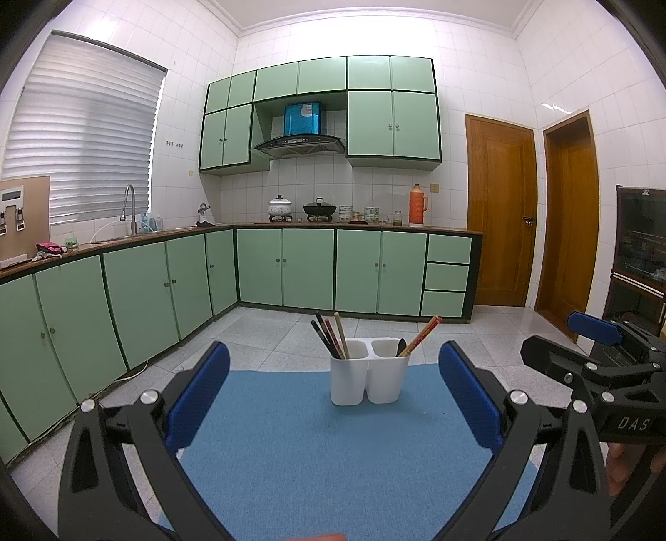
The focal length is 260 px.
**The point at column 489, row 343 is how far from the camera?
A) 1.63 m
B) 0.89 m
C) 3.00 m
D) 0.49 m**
A

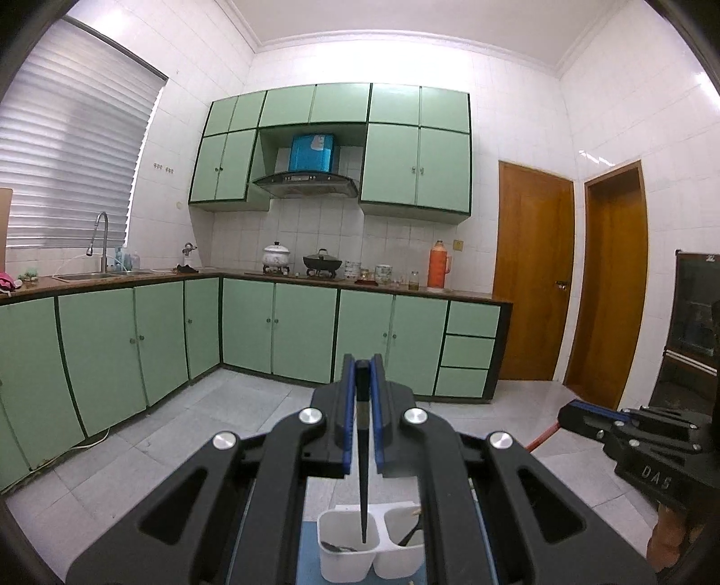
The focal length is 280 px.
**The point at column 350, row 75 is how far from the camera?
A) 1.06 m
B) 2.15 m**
B

